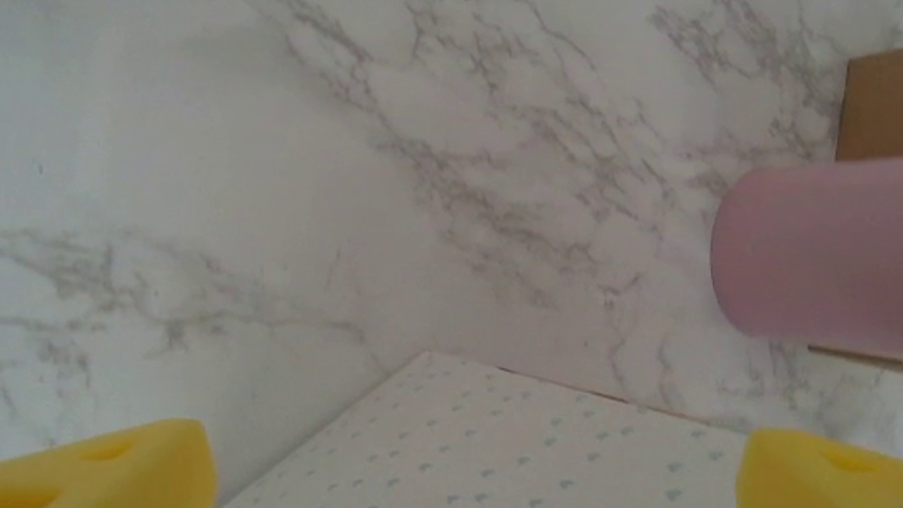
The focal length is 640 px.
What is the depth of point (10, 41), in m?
0.197
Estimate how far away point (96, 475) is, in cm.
7.3
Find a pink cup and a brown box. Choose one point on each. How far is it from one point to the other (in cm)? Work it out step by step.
Pink cup: at (867, 270), depth ≈ 30.2 cm
Brown box: at (890, 106), depth ≈ 40.7 cm
Offset across the image ≈ 13.1 cm
Depth offset = 40.7 - 30.2 = 10.5 cm
Distance = √(offset across the image² + depth offset²) = √(13.1² + 10.5²) = 16.8 cm
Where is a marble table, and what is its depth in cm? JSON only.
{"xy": [276, 112], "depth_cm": 24.0}
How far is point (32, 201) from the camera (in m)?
0.201
